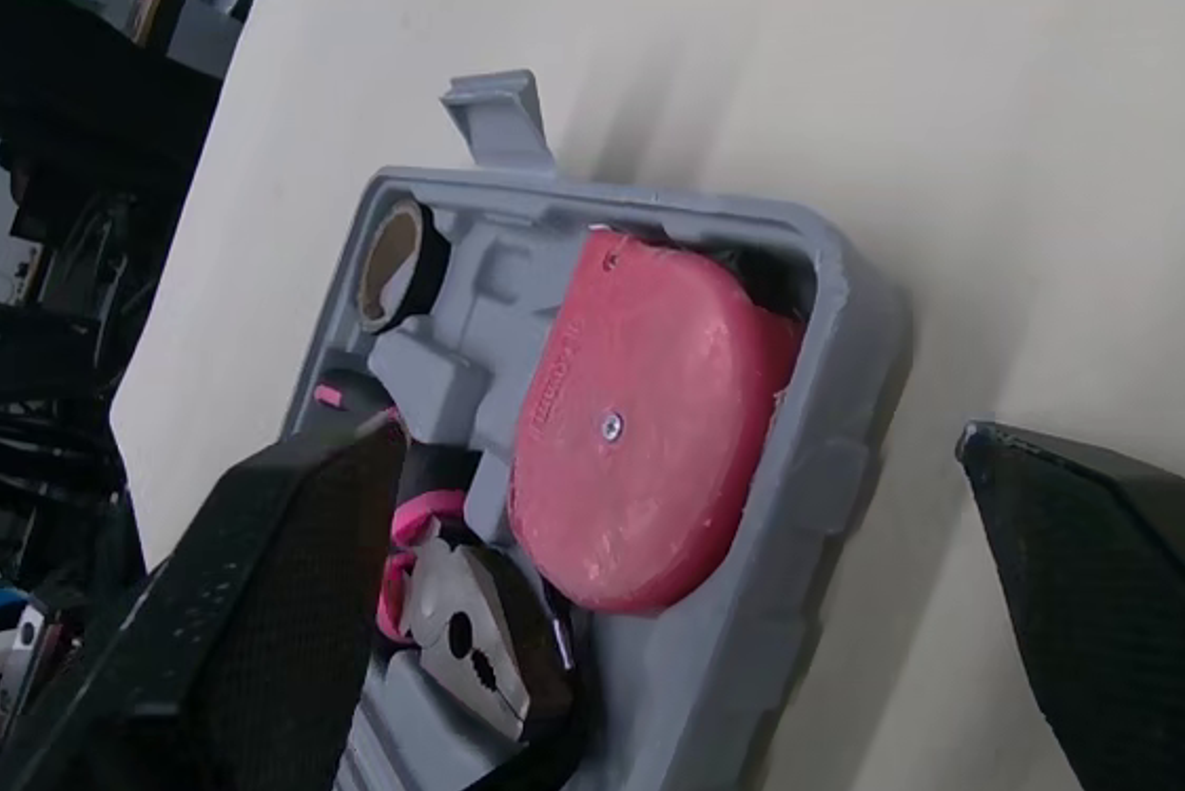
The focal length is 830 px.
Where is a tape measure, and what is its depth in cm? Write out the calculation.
Location: (637, 429)
Opposite edges: (580, 607), (704, 254)
Apparent span = sqrt((704 - 580)**2 + (607 - 254)**2) = 374 px
Physical span ~ 5.7 cm
Depth = focal length * physical span / apparent span = 830 * 5.7 / 374 = 12.6 cm
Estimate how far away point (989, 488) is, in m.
0.094
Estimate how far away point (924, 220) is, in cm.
11.6
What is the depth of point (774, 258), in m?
0.121
